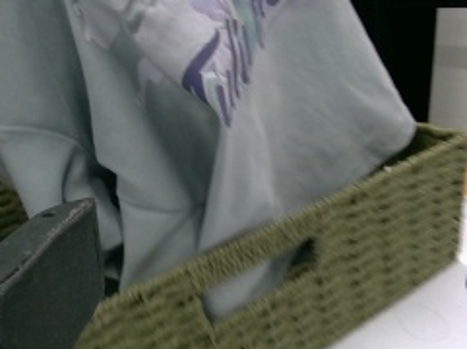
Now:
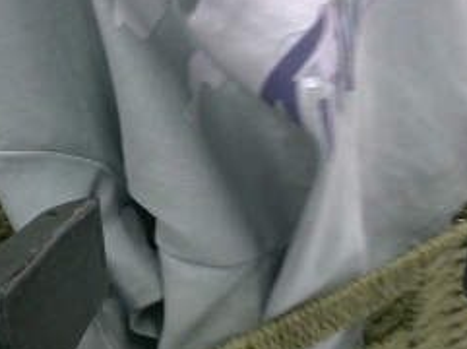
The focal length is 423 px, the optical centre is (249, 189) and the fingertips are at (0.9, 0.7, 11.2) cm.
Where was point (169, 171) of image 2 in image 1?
[125, 140]
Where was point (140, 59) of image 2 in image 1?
[103, 62]
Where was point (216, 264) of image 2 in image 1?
[160, 208]
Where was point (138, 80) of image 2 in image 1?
[102, 75]
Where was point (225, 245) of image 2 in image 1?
[167, 194]
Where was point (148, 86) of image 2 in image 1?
[109, 80]
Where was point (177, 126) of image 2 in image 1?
[129, 108]
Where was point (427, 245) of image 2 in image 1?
[321, 201]
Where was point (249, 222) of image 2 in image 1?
[184, 180]
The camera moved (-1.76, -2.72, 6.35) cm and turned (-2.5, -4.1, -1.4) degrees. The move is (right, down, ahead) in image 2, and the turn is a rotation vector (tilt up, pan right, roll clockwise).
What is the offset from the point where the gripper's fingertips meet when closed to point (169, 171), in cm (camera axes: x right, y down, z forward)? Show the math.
In image 1: (125, 140)
Lens distortion: small
Corrected for the turn = (125, 140) rotated by (2.5, 4.1, 1.4) degrees = (158, 120)
Parallax in y = 120 - 171 = -51 px
Pixels from centre = 120 - 189 = -69 px
Depth = (focal length × move down - pixels from centre × move ahead) / parallax = (423 × (-2.72) - (-69) × 6.35) / (-51) = (-1150.56 - (-438.15)) / (-51) = -712.41 / (-51) = 14.0 cm
Right of the camera = (x - centre x) × depth / focal length = (169 - 249) × 14.0 / 423 = -2.6 cm
Down from the camera = (y - centre y) × depth / focal length = (171 - 189) × 14.0 / 423 = -0.6 cm
From the fingertips = (right, down, depth) - fingertips = (-2.6, -0.6, 14.0) - (0.9, 0.7, 11.2) = (-3.5, -1.3, 2.8) cm
Between the fingers? no
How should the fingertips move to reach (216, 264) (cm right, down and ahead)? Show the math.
In image 1: (160, 208)
Lens distortion: small
Corrected for the turn = (160, 208) rotated by (2.5, 4.1, 1.4) degrees = (191, 188)
Parallax in y = 188 - 264 = -76 px
Pixels from centre = 188 - 189 = -1 px
Depth = (focal length × move down - pixels from centre × move ahead) / parallax = (423 × (-2.72) - (-1) × 6.35) / (-76) = (-1150.56 - (-6.35)) / (-76) = -1144.21 / (-76) = 15.1 cm
Right of the camera = (x - centre x) × depth / focal length = (216 - 249) × 15.1 / 423 = -1.2 cm
Down from the camera = (y - centre y) × depth / focal length = (264 - 189) × 15.1 / 423 = 2.7 cm
From the fingertips = (right, down, depth) - fingertips = (-1.2, 2.7, 15.1) - (0.9, 0.7, 11.2) = (-2.1, 2.0, 3.9) cm
Between the fingers? no
